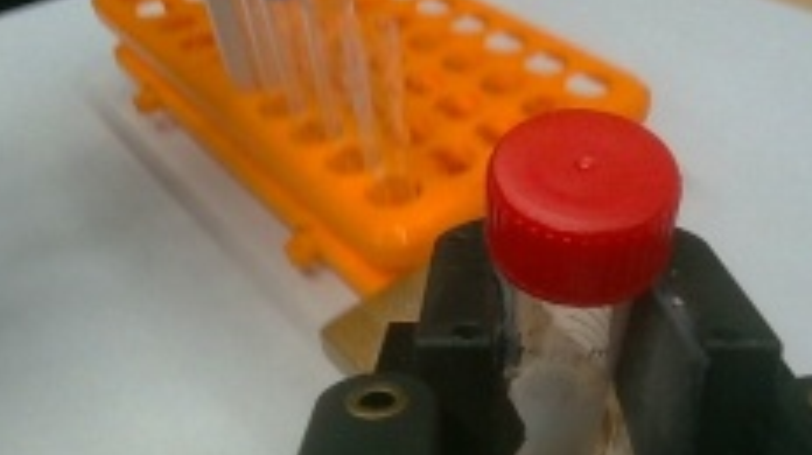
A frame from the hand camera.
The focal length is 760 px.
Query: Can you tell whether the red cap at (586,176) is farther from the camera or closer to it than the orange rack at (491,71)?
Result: Closer
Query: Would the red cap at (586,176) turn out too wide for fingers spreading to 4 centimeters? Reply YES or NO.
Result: NO
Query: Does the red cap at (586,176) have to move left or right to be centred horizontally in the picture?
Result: Left
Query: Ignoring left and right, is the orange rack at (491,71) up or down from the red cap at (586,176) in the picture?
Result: Up
